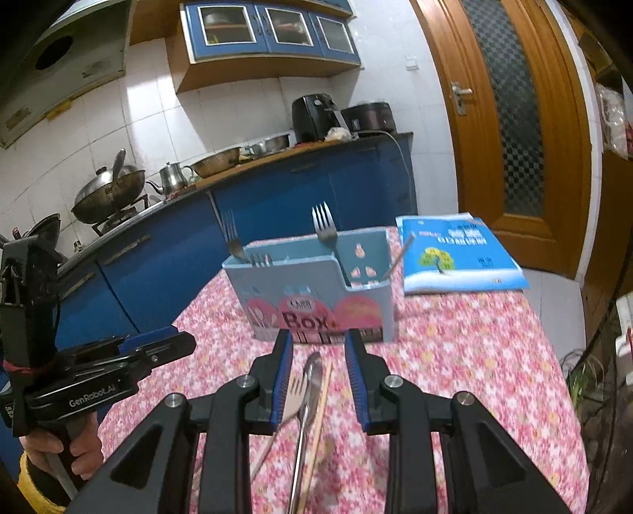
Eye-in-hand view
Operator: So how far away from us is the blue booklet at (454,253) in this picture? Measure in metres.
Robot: Close to 0.362 m.
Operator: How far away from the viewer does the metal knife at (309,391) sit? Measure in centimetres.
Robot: The camera is 22.4 cm from the metal knife at (309,391).
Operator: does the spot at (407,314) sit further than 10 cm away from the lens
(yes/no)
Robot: Yes
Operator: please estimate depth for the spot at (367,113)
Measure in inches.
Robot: It's 44.0 in away.
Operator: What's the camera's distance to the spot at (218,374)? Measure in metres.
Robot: Looks like 0.270 m.
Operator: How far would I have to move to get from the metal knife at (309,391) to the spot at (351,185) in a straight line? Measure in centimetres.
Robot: About 94.7 cm.
